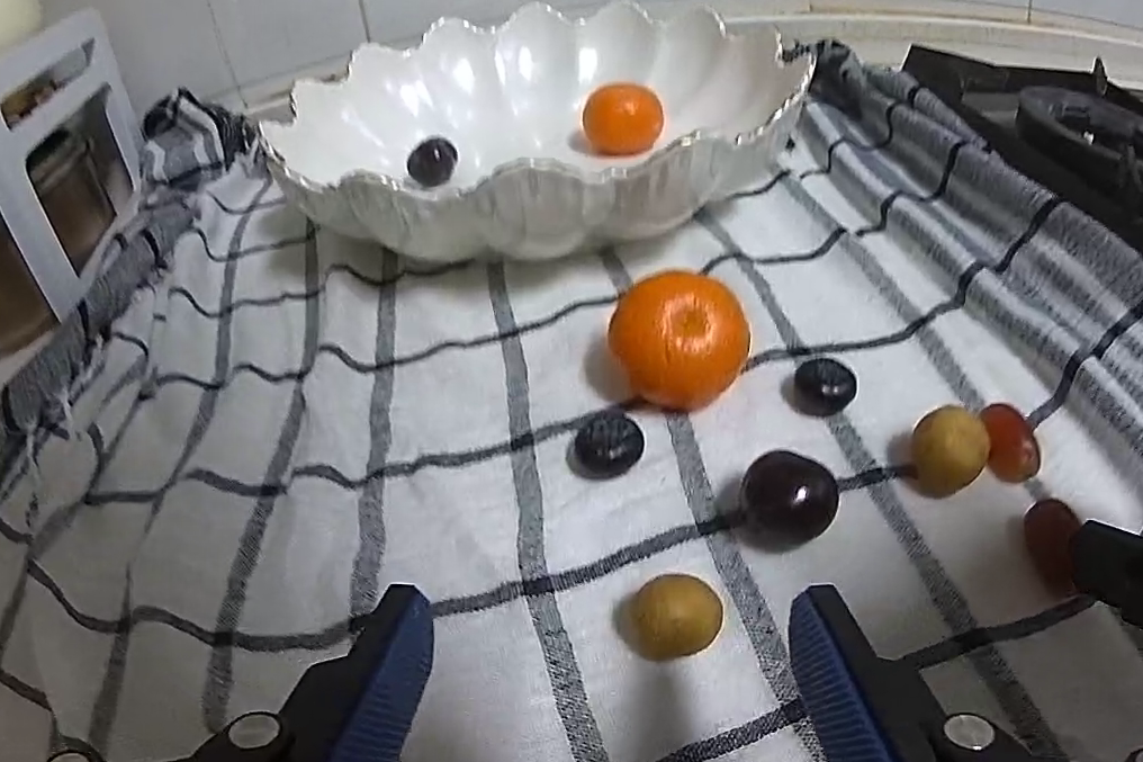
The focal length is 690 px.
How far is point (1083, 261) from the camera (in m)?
0.238
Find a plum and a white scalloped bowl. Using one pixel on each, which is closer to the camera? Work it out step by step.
Plum: pixel (790, 499), depth ≈ 18.3 cm
White scalloped bowl: pixel (394, 206), depth ≈ 23.9 cm
Depths: 18.3 < 23.9
Closer to the camera: plum
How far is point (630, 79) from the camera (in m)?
0.413
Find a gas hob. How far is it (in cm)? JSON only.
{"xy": [1103, 139], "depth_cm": 29.4}
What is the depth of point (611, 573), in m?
0.192
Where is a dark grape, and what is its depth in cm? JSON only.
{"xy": [430, 161], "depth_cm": 34.1}
